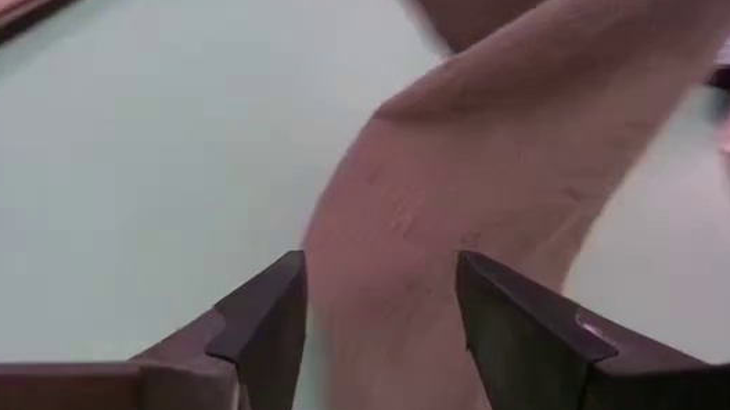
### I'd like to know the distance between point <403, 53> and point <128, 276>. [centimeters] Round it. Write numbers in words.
forty centimetres

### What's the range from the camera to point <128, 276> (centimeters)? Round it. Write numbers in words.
twenty-nine centimetres

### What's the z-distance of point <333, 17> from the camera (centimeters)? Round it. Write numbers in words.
fifty-six centimetres

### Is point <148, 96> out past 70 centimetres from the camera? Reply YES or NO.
NO

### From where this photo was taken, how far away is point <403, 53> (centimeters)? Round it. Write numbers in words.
fifty-five centimetres

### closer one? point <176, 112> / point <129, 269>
point <129, 269>

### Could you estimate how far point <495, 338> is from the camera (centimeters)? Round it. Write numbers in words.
nine centimetres

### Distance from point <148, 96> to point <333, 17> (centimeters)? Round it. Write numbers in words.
twenty-six centimetres

